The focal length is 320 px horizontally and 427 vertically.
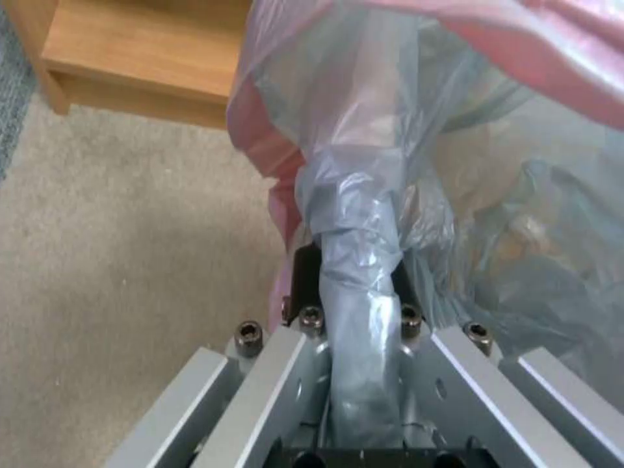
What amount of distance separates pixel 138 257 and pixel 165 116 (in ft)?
0.50

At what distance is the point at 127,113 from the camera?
0.43m

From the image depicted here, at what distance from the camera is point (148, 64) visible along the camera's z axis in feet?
1.25

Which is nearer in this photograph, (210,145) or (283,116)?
(283,116)

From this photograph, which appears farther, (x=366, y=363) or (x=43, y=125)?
(x=43, y=125)

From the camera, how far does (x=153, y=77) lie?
1.243 feet

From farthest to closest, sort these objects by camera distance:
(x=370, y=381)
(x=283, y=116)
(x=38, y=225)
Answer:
(x=38, y=225) → (x=283, y=116) → (x=370, y=381)

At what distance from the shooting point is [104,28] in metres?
0.38

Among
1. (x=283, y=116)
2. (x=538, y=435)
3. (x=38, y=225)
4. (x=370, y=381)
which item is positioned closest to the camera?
(x=538, y=435)

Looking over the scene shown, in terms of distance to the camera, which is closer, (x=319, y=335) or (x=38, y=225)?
(x=319, y=335)

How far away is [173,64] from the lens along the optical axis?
1.288ft

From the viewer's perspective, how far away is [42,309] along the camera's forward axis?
1.108ft

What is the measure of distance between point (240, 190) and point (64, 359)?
0.24 m

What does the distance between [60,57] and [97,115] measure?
0.229 ft

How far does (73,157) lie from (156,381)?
0.23 metres

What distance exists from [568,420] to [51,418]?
40.8 cm

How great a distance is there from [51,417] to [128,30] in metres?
0.33

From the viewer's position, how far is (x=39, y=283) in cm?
34.4

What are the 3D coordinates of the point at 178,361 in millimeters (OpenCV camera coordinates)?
(-150, 105, 356)

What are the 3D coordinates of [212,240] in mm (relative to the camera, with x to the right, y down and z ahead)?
(-129, 5, 409)

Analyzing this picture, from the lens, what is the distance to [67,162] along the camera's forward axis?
0.39 meters

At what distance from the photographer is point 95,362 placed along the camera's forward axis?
0.34 meters

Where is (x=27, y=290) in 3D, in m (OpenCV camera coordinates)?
(-0.305, 0.043, 0.339)
